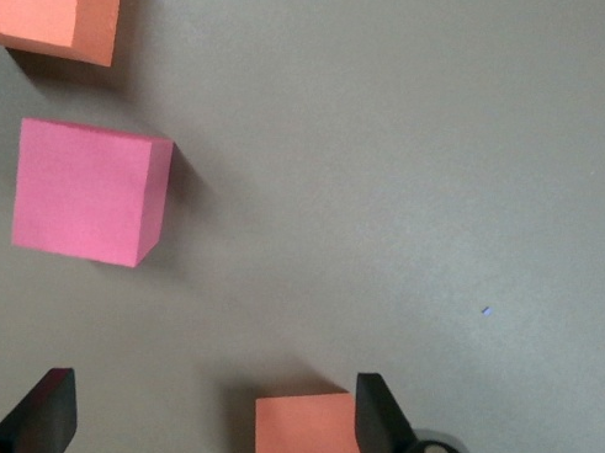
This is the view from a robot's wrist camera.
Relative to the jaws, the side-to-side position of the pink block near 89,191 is 6.1cm left.
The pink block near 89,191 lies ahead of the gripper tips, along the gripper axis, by 5.8cm.
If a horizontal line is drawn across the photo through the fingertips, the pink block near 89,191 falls above it.
